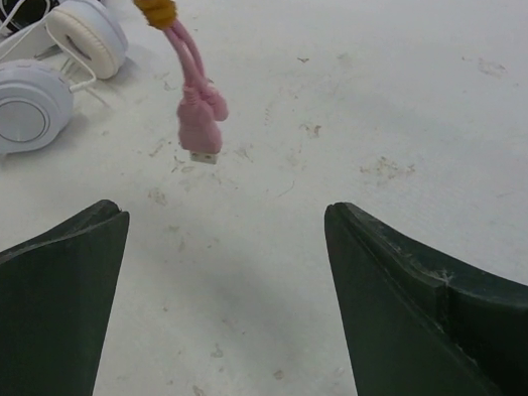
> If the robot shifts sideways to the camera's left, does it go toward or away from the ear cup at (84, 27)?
toward
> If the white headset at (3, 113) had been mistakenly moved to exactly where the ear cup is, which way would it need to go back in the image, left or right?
left
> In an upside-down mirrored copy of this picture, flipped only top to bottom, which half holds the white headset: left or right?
left
